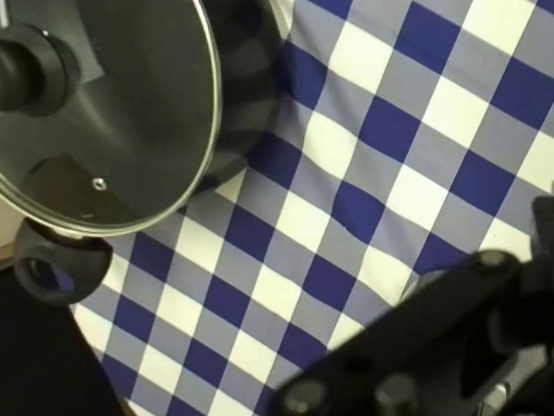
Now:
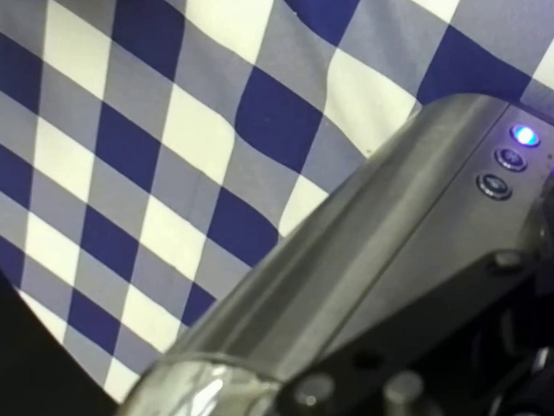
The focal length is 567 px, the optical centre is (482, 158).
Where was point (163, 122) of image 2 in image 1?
[253, 285]
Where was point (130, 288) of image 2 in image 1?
[217, 392]
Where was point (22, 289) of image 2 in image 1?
[131, 399]
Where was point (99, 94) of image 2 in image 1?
[211, 270]
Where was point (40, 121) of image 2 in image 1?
[166, 286]
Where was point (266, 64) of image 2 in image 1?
[323, 253]
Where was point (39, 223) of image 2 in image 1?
[153, 351]
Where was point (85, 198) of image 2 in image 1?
[191, 333]
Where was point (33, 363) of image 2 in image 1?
out of view
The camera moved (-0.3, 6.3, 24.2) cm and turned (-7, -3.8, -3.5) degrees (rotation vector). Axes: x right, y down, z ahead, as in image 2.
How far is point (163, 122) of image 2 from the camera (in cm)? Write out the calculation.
Same point in image 1: (253, 285)
Lens distortion: small
Without the rotation = (253, 285) rotated by (7, 3.8, 3.5) degrees = (294, 199)
Shift in x = 294 - 163 = 131 px
Pixels from centre = 294 - 482 = -188 px
Depth = (focal length * move right - pixels from centre * move ahead) / shift = (567 * (-0.3) - (-188) * 24.2) / 131 = (-170.1 - (-4549.6)) / 131 = 4379.5 / 131 = 33.4 cm
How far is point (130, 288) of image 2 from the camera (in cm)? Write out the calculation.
Same point in image 1: (217, 392)
Lens distortion: small
Without the rotation = (217, 392) rotated by (7, 3.8, 3.5) degrees = (260, 295)
Shift in x = 260 - 130 = 130 px
Pixels from centre = 260 - 482 = -222 px
Depth = (focal length * move right - pixels from centre * move ahead) / shift = (567 * (-0.3) - (-222) * 24.2) / 130 = (-170.1 - (-5372.4)) / 130 = 5202.3 / 130 = 40.0 cm
